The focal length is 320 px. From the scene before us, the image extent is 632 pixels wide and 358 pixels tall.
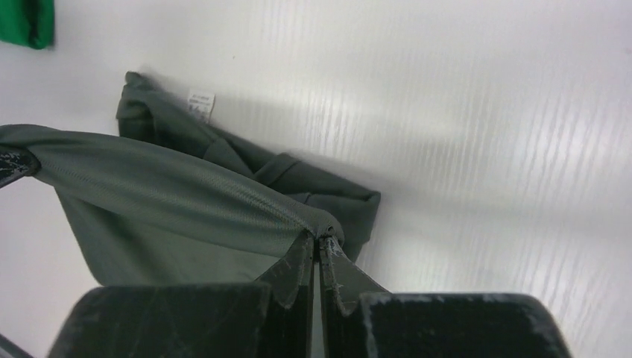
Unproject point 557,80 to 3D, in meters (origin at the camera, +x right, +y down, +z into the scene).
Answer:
(0.113, -0.049, 0.154)

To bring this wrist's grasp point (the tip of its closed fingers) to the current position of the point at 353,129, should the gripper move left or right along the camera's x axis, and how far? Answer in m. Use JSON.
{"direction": "right", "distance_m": 0.021}

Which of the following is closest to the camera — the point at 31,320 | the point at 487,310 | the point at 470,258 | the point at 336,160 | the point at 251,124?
the point at 487,310

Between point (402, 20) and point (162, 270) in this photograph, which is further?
point (162, 270)

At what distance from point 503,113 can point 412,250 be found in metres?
0.091

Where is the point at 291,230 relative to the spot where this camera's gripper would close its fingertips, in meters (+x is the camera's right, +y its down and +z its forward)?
(-0.012, -0.004, 0.005)

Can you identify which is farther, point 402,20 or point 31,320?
point 31,320

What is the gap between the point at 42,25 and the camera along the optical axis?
29.8 cm

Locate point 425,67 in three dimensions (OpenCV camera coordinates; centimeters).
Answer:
(5.7, -6.4, 17.7)

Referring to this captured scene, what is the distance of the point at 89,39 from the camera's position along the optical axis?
285mm

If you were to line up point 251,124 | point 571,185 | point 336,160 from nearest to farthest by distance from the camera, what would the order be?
point 571,185 → point 336,160 → point 251,124

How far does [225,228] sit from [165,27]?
0.176 m

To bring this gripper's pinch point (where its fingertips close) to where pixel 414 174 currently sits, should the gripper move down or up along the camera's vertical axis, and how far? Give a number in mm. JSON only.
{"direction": "up", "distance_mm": 31}

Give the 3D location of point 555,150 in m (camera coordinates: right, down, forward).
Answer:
(0.116, -0.017, 0.159)

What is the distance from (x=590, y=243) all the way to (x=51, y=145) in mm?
309

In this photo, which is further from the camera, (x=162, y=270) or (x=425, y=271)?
(x=162, y=270)

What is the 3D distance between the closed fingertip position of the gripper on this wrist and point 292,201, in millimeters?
25

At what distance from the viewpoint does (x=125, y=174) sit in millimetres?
186

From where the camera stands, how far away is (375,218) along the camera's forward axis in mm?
203

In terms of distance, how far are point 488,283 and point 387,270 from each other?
0.189 feet

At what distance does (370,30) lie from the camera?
0.609 feet

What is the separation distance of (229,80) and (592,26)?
8.15 inches

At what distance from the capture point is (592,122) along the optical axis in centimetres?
15.1

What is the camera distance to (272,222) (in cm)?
15.9

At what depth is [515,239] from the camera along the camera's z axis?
0.567 feet

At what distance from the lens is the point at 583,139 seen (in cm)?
15.3

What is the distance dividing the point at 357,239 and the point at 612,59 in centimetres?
15.2
